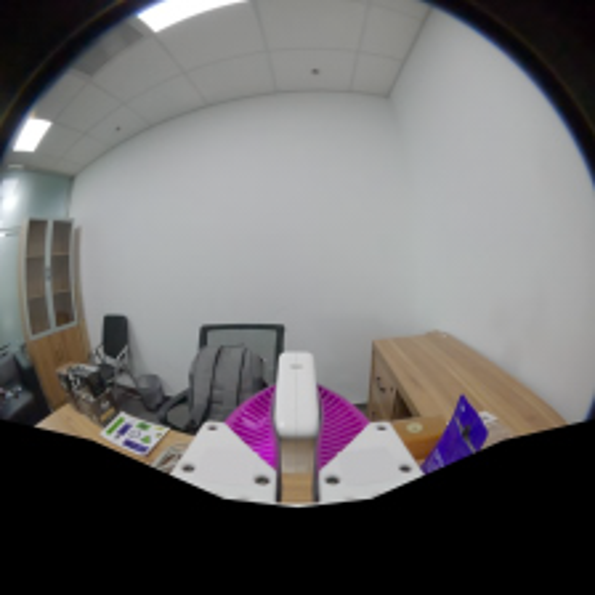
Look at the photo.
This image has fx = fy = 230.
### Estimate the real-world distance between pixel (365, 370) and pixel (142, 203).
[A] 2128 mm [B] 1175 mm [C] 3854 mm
A

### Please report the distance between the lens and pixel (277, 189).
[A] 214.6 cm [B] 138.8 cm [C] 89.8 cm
B

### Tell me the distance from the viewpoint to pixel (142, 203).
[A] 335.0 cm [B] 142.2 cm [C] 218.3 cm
B

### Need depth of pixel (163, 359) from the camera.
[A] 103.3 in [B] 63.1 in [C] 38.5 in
B

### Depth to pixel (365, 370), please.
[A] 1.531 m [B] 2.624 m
A

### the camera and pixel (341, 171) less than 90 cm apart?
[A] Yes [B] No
B

